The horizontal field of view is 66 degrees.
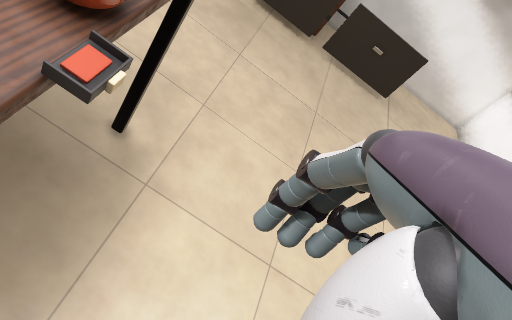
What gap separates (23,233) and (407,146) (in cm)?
132.2

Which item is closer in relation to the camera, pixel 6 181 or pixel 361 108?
pixel 6 181

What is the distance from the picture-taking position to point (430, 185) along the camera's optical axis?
8.8cm

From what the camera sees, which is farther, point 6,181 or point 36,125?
point 36,125

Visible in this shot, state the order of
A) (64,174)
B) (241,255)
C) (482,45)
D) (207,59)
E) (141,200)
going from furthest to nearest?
(482,45) > (207,59) > (241,255) > (141,200) > (64,174)

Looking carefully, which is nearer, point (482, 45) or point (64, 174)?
point (64, 174)

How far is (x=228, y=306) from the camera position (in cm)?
141.3

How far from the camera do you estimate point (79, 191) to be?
135.0cm

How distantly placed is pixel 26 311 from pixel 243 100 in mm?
1424

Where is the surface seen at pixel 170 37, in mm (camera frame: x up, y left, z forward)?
(386, 270, 1239)

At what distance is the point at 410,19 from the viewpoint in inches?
127.86

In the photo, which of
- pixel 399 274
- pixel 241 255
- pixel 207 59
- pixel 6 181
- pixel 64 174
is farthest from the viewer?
pixel 207 59

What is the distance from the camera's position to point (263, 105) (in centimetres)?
223.2

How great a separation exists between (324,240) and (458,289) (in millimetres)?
149

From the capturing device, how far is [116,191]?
4.679 ft

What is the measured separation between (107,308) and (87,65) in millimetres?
849

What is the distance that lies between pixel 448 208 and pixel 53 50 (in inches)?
26.42

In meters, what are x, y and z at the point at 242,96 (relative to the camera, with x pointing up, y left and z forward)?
(0.351, 0.075, 2.171)

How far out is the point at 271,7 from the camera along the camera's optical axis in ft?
9.908

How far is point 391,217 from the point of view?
0.104m

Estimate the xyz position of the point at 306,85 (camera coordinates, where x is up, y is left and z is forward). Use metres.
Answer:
(0.499, -0.338, 2.635)

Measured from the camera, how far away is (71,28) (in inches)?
26.20

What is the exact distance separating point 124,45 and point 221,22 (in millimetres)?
802
